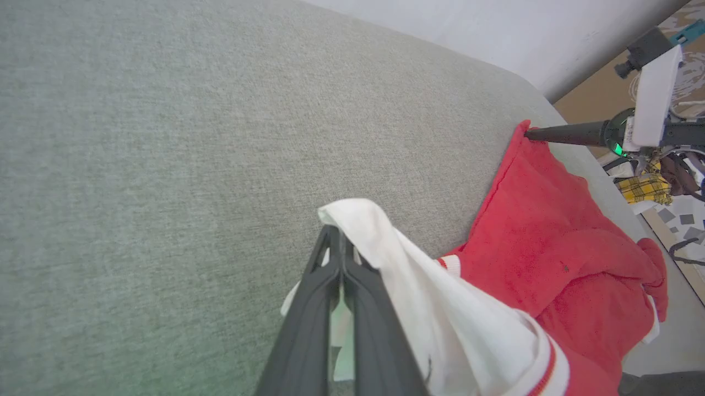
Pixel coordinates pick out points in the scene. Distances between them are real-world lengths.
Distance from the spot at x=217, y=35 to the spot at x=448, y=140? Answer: The estimated distance from the spot at x=217, y=35 to the spot at x=448, y=140 is 196 millimetres.
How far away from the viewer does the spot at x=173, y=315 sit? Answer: The spot at x=173, y=315 is at a depth of 98 millimetres.
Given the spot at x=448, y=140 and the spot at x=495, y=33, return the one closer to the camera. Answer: Of the spot at x=448, y=140 and the spot at x=495, y=33, the shallower in depth is the spot at x=448, y=140.
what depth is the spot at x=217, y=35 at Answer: The spot at x=217, y=35 is at a depth of 187 millimetres.
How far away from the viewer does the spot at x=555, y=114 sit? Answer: Seen from the camera, the spot at x=555, y=114 lies at a depth of 462 millimetres.
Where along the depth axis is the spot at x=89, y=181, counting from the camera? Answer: Judging by eye, the spot at x=89, y=181 is 106 millimetres from the camera.
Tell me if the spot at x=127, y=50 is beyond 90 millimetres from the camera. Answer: Yes
